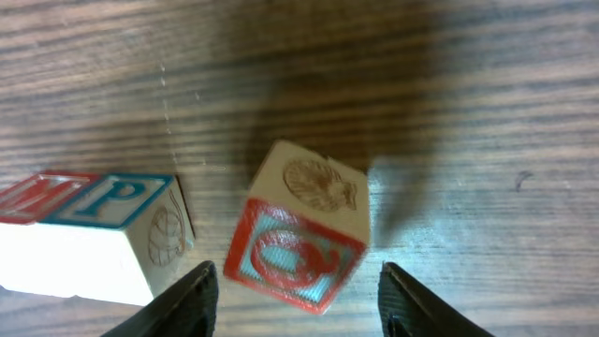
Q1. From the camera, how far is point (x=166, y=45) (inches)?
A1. Approximately 3.3 inches.

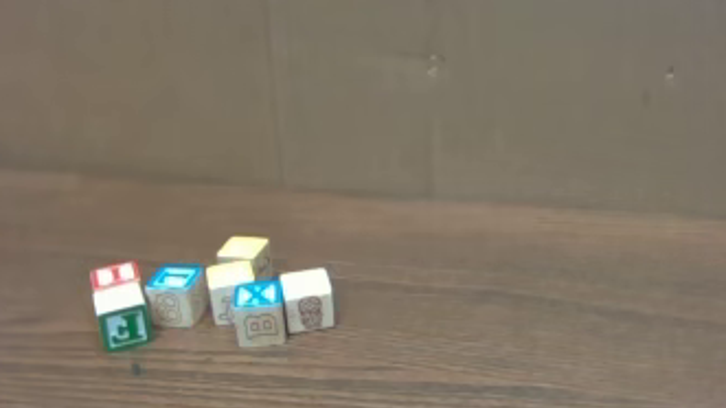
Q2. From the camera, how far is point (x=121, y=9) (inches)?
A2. Approximately 27.1 inches.

